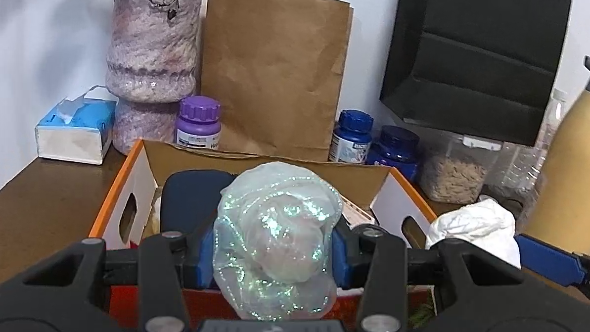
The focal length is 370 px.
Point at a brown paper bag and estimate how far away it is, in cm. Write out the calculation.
Position in the image: (277, 74)
Edges: (204, 35), (345, 52)
Span in the image = sqrt((345 - 204)**2 + (52 - 35)**2) = 142 px
Physical span ~ 20.5 cm
Distance from the camera = focal length * physical span / span in the image = 370 * 20.5 / 142 = 53.4 cm
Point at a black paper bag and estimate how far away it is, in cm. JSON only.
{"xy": [484, 20], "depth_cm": 44.2}
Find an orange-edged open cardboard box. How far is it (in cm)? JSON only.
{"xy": [113, 203], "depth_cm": 30.0}
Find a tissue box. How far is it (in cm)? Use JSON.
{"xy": [76, 129], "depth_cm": 45.0}
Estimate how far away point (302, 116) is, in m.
0.522
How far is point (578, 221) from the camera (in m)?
0.348
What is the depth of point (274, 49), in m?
0.499
